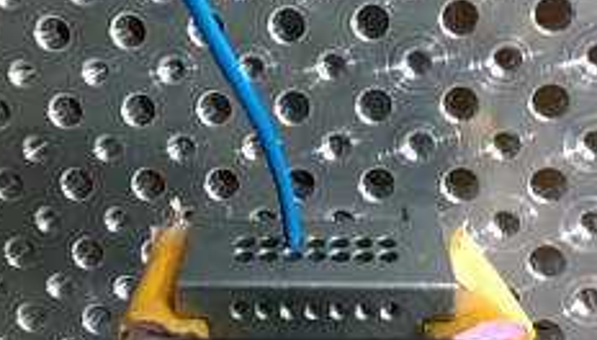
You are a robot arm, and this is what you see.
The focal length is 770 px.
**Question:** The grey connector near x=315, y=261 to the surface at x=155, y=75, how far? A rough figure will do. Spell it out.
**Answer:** Nine centimetres

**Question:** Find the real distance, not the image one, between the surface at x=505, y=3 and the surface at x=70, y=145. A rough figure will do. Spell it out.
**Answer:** Eleven centimetres

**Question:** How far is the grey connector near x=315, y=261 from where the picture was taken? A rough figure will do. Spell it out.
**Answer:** Twelve centimetres

